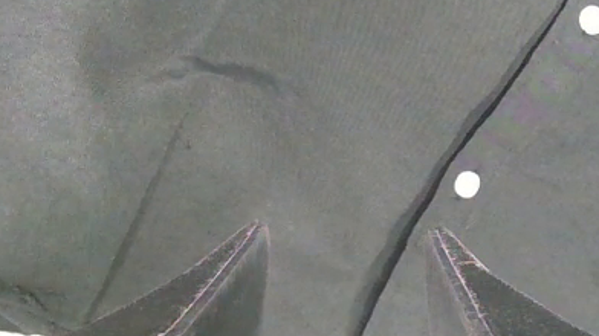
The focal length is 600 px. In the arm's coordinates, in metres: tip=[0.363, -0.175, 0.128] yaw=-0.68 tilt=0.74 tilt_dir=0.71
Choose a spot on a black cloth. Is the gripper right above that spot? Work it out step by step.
Black cloth: pixel (181, 16)
Spot straight below the gripper: (315, 171)
Gap right in the image ~ -0.048 m
Gap up in the image ~ 0.063 m
Image right, in the arm's axes = (cos(yaw), sin(yaw)) = (cos(-0.68), sin(-0.68)) = (0.778, -0.629)
Image up, in the arm's axes = (-sin(yaw), cos(yaw)) = (0.629, 0.778)
Move = gap right * image right + gap up * image up = -0.048 * (0.778, -0.629) + 0.063 * (0.629, 0.778) = (0.002, 0.079) m
Goal = tip + move = (0.363, -0.175) + (0.002, 0.079) = (0.365, -0.096) m
Distance to move = sqrt(0.002**2 + 0.079**2) = 0.079 m
Lined up (within 0.02 m)? 0.079 >= 0.02, so no
